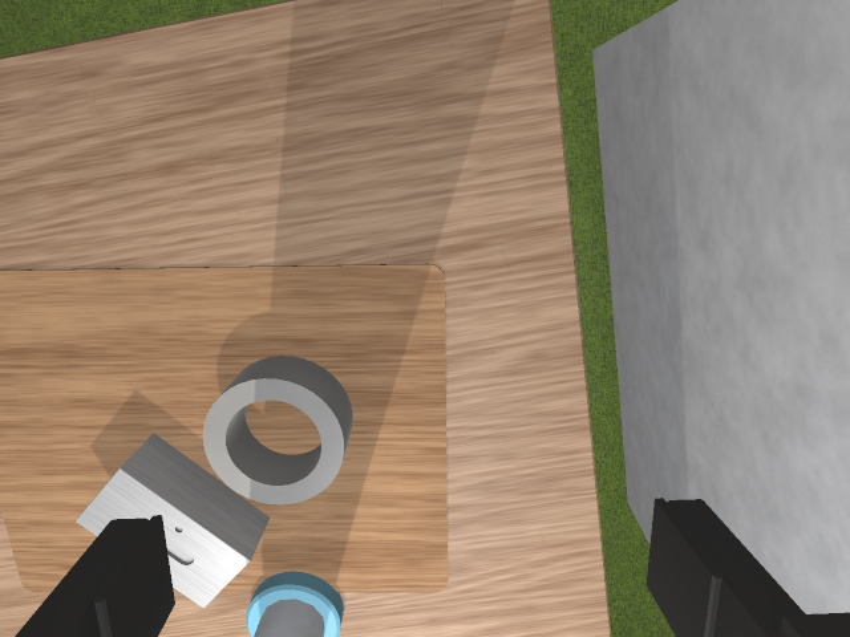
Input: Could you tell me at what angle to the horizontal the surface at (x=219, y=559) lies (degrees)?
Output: 0
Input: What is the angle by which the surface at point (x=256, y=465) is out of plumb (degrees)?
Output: 0
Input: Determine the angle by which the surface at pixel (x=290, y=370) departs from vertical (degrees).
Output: 0
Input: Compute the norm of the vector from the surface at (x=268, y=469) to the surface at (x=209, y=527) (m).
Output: 0.06
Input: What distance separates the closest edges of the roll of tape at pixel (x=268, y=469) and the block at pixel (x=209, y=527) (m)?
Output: 0.04
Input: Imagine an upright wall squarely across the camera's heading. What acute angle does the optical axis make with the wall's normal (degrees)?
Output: 73
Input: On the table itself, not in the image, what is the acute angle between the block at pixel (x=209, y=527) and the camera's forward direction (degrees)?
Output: 52
